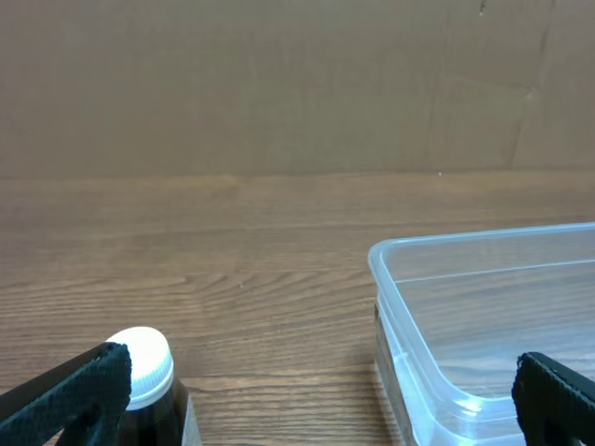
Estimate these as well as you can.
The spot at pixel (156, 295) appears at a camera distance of 37.8 cm.
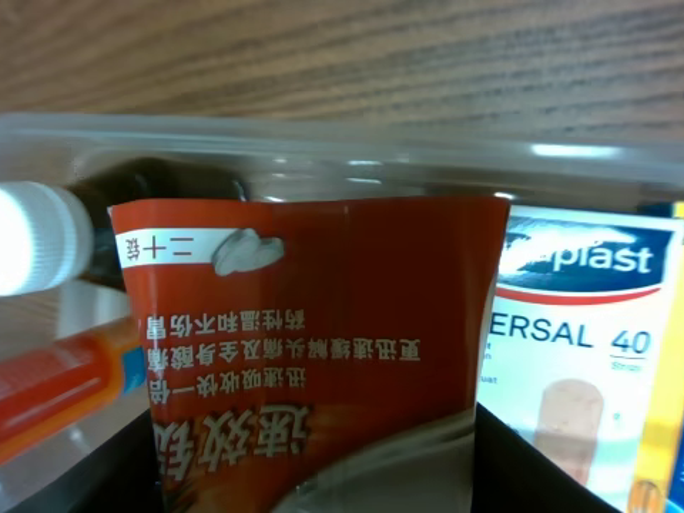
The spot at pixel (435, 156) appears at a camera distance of 19.6 cm.
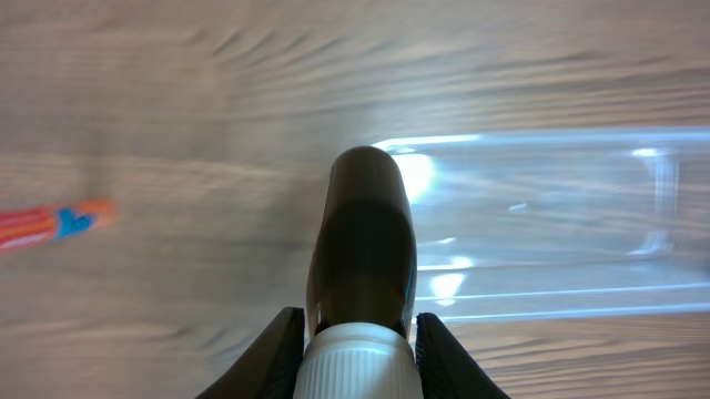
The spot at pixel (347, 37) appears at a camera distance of 32.8 cm.
